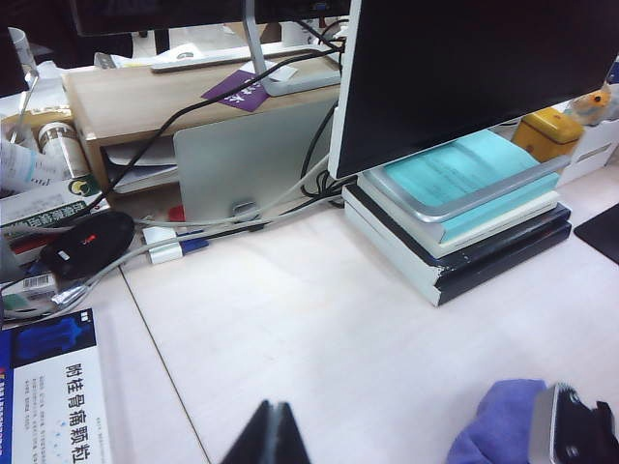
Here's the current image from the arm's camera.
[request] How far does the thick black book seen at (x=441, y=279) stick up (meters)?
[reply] ~0.051 metres.
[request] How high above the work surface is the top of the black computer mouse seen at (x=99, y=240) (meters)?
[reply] ~0.050 metres.
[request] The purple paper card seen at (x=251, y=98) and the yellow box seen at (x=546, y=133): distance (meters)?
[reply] ~0.467 metres.
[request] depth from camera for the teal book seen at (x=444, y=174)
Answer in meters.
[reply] ~0.625 metres.
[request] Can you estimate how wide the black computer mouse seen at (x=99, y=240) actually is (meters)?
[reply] ~0.063 metres.
